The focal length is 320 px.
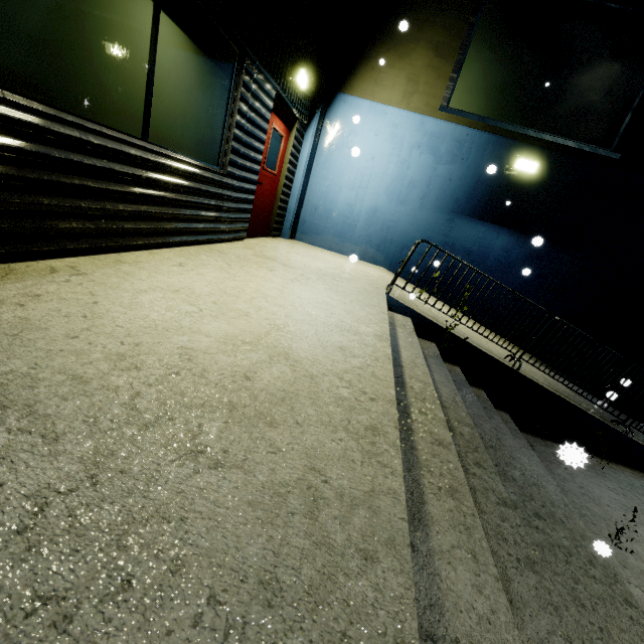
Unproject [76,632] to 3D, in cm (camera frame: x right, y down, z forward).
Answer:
(-49, 63, 65)

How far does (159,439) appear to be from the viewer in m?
1.16

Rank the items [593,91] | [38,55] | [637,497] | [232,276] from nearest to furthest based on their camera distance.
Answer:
[38,55]
[232,276]
[637,497]
[593,91]

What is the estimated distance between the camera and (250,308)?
8.84 feet

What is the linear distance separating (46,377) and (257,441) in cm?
88

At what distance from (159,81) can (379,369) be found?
338 centimetres

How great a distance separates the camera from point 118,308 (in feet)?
6.63

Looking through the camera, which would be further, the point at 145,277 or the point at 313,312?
the point at 313,312

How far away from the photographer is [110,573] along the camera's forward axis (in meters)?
0.75

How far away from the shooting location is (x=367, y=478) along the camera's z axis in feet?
4.16

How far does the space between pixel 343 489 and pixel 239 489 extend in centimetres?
37

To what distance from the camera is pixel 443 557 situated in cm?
133

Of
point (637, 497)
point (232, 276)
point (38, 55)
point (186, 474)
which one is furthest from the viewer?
point (637, 497)

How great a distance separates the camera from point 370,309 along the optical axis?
12.6 feet

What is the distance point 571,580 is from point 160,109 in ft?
16.5

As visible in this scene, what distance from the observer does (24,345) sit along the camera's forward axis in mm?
1432

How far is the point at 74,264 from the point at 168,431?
2.07m

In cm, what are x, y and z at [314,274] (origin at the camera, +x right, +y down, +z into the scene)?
(-11, -73, 489)

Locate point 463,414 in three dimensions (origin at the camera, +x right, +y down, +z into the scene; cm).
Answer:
(139, 91, 317)

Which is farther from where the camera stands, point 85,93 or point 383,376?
point 85,93

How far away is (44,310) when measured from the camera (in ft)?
5.75

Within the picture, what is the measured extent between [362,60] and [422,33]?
1318 mm

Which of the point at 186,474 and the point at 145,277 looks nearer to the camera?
the point at 186,474
